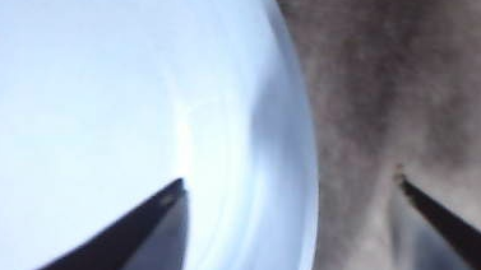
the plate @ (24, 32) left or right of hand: left
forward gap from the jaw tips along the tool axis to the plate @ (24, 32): 5.7 cm
